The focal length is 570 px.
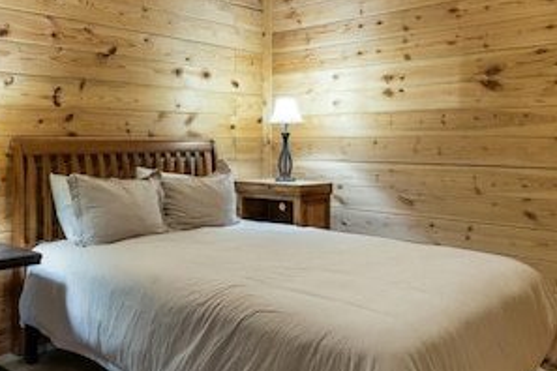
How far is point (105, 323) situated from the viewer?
2.34 m

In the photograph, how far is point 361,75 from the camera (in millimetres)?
4107

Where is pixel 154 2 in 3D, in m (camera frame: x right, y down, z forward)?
(-0.82, -1.21, 3.63)

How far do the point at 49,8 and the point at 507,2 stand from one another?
8.67ft

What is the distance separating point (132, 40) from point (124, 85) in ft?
0.98

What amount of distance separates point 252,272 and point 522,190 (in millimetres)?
1943

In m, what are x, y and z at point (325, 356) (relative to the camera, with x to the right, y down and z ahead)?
(0.12, 0.48, 1.73)

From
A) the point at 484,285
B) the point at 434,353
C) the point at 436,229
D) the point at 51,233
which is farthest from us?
the point at 436,229

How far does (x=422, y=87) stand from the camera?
384cm

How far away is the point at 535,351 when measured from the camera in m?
2.41

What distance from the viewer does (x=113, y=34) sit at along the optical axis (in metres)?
3.37

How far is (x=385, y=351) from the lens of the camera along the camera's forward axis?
166 cm

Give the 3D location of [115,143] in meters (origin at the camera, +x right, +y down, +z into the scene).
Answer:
(-1.00, -0.26, 3.37)

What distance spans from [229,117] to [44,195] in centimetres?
170

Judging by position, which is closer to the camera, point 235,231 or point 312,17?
point 235,231

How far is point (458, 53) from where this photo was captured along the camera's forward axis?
369cm

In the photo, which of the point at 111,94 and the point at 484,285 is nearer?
the point at 484,285

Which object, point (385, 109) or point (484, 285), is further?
point (385, 109)

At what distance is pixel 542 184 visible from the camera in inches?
136

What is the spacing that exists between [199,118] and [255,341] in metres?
2.44

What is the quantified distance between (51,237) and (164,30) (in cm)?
156

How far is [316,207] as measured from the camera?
394cm

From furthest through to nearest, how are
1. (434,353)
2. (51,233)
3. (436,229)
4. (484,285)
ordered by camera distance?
(436,229), (51,233), (484,285), (434,353)
